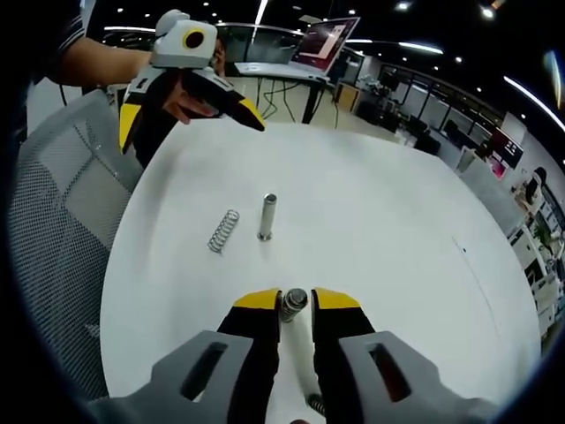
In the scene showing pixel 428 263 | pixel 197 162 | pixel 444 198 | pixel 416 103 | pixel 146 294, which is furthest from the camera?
pixel 416 103

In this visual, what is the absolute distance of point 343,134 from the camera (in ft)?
1.743

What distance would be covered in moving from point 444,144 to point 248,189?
4485mm

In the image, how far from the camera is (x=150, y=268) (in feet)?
0.474

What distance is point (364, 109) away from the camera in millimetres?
3916

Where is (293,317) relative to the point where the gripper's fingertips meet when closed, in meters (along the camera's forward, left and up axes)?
(0.013, 0.001, -0.028)

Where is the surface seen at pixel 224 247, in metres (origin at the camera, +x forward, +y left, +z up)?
(0.186, 0.068, -0.039)

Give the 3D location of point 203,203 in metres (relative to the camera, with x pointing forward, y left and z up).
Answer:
(0.223, 0.110, 0.009)

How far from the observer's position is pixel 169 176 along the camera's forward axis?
0.248 m

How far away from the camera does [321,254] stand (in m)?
0.204

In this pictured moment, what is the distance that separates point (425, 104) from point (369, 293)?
5194mm

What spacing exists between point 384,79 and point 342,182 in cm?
500.4

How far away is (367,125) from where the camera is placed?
3898mm

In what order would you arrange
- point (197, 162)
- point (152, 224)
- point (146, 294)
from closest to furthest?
1. point (146, 294)
2. point (152, 224)
3. point (197, 162)

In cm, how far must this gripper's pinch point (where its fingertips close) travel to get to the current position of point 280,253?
7.4

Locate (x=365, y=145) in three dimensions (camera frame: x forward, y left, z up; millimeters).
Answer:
(512, -232, 197)

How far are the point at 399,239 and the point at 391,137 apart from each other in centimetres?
454.7

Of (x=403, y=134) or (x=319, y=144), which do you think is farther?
(x=403, y=134)

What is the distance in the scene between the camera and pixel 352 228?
0.245 meters

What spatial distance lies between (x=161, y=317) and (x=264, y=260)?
0.120m

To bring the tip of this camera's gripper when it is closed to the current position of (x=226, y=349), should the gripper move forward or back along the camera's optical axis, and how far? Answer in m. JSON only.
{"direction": "back", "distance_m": 0.076}

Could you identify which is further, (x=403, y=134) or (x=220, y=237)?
(x=403, y=134)

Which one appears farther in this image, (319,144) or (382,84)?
(382,84)

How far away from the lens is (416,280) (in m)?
0.197

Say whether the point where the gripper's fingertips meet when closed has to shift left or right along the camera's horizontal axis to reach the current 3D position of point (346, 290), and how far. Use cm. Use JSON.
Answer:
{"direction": "right", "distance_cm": 5.5}

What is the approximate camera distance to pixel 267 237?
0.206 meters

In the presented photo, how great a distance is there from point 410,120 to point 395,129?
0.485 m
